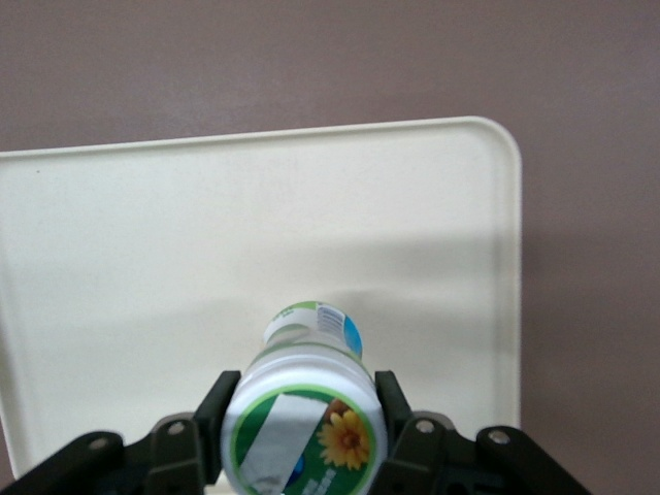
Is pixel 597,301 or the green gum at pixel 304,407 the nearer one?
The green gum at pixel 304,407.

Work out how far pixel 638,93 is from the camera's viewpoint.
Roughly 266 mm.

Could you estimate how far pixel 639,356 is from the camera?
Roughly 297 mm.

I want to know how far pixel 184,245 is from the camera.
Roughly 283 mm.

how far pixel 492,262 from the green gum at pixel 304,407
Roughly 206 mm.

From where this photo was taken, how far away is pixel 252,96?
Roughly 268 mm.

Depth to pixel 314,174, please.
Roughly 274 mm.

